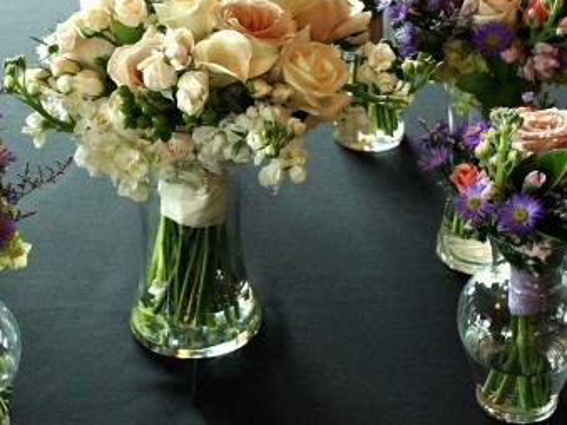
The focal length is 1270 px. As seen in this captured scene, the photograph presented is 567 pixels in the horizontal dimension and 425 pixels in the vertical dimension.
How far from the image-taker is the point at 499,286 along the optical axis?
1.25 m

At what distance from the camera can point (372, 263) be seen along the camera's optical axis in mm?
1538

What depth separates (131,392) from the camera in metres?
1.32

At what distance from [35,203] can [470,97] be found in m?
0.59

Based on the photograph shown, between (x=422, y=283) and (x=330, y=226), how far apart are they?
0.17 meters

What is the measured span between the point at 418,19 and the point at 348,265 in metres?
0.31

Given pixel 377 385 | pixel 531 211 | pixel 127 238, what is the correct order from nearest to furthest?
pixel 531 211 < pixel 377 385 < pixel 127 238

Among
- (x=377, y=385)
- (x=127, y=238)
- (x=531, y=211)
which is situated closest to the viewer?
(x=531, y=211)

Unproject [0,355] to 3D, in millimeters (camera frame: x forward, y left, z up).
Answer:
(1249, 279, -141)

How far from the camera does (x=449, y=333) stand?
1.40 metres

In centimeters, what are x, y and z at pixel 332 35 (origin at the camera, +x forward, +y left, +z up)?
(126, -5, 17)

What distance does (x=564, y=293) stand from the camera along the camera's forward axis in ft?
4.05

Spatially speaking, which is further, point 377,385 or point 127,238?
point 127,238

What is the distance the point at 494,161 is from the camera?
1.14 metres

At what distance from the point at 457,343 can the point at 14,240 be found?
1.63 ft

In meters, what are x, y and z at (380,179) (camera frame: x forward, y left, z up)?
(1.72, -0.13, 0.04)

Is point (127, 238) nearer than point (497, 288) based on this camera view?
No

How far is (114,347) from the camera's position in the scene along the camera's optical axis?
1394 mm

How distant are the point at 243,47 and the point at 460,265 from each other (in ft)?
1.62

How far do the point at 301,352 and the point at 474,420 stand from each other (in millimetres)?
211

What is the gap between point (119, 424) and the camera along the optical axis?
1279mm

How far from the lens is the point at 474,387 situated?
132 cm

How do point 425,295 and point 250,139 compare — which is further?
point 425,295
